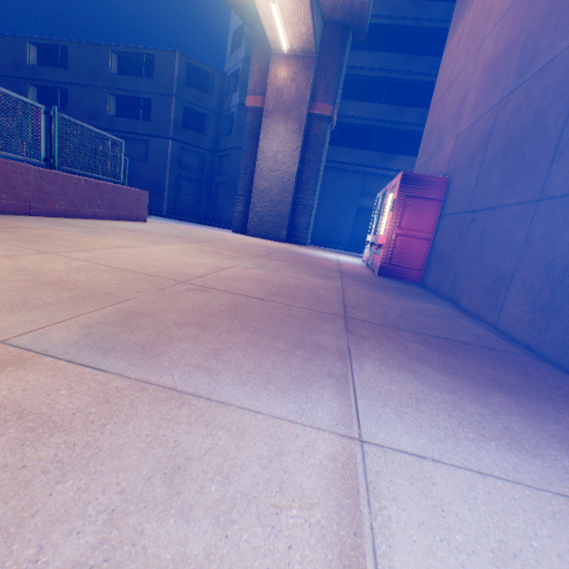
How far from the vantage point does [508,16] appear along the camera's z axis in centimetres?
417

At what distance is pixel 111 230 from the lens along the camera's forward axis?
5.50 metres

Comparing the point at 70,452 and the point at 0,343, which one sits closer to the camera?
the point at 70,452

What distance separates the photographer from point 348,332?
82.0 inches

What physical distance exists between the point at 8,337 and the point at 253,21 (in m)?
12.9

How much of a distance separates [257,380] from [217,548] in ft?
2.21

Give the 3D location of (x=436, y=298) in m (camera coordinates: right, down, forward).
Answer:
(2.30, 0.21, 4.30)

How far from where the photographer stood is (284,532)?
0.66 m

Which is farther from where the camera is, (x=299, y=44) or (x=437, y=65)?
(x=437, y=65)

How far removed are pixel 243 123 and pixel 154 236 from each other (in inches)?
739

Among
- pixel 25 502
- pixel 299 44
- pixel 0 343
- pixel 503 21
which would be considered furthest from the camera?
pixel 299 44

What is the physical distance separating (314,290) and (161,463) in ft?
8.81

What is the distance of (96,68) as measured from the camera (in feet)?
72.6

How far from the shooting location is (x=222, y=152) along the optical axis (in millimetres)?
23125

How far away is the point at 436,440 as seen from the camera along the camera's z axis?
42.2 inches

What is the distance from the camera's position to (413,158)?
19406 mm

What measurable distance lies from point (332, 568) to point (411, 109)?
77.3 feet

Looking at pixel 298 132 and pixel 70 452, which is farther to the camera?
pixel 298 132

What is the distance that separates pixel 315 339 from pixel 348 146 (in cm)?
2186

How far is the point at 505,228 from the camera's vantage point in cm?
316

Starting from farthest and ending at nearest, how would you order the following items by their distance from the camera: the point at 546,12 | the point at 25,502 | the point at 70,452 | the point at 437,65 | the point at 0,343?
the point at 437,65
the point at 546,12
the point at 0,343
the point at 70,452
the point at 25,502

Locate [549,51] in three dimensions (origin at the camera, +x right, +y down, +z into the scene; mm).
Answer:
(2811, -2472, 3014)

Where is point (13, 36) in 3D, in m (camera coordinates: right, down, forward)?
(-21.77, -19.91, 22.88)
